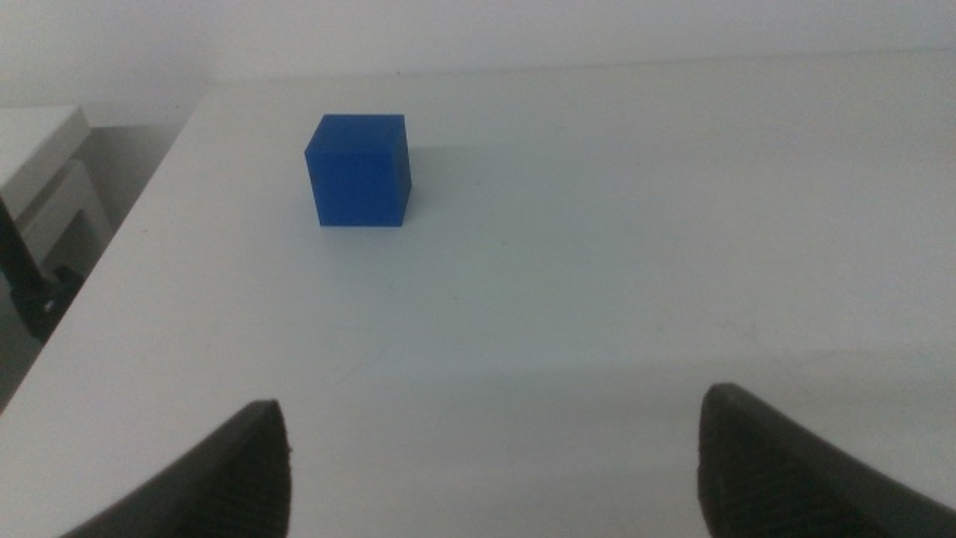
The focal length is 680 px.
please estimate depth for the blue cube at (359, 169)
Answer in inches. roughly 15 in
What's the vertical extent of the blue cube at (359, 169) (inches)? roughly 2 in
